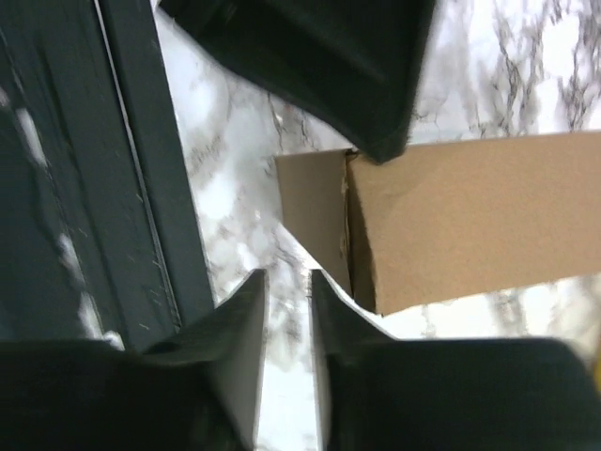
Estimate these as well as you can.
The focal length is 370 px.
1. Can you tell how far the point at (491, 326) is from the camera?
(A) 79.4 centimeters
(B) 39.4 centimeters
(B) 39.4 centimeters
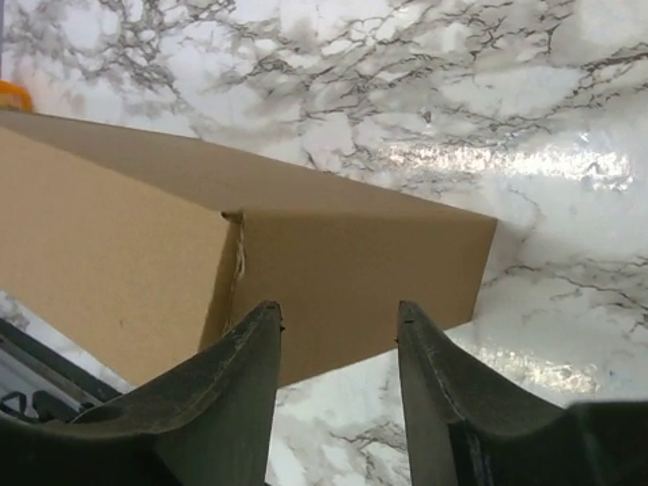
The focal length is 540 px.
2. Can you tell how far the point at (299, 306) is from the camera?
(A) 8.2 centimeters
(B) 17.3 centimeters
(B) 17.3 centimeters
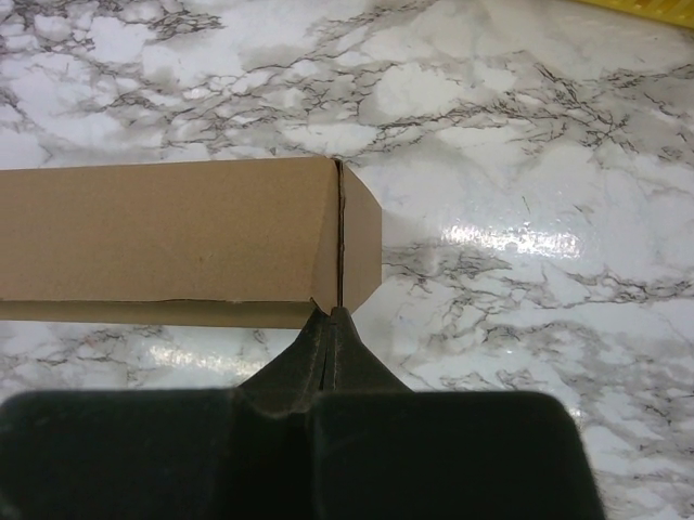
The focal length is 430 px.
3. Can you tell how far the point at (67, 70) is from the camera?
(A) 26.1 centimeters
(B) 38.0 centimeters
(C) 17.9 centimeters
(B) 38.0 centimeters
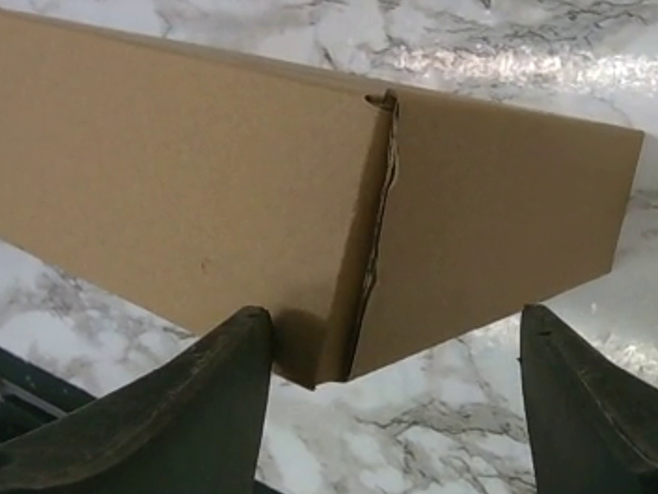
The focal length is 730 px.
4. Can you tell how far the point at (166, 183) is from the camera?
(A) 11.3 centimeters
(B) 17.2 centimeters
(B) 17.2 centimeters
